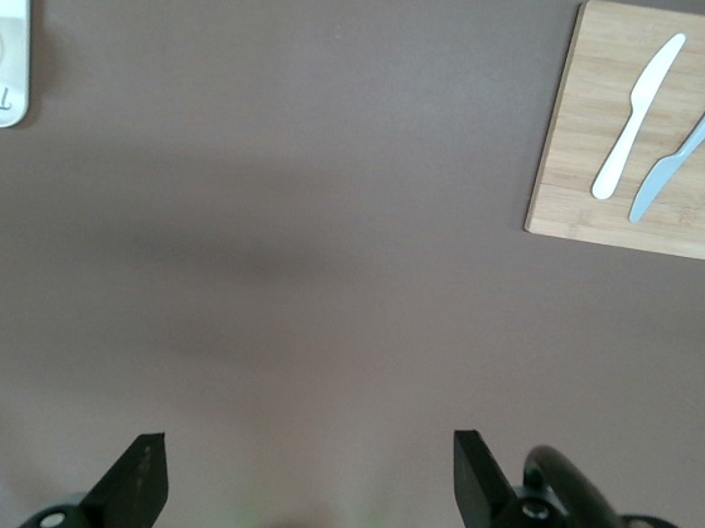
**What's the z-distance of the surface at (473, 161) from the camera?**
21.2 inches.

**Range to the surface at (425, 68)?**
20.2 inches.

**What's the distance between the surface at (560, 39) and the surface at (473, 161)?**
5.9 inches.

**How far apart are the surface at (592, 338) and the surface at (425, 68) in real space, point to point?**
14.8 inches.

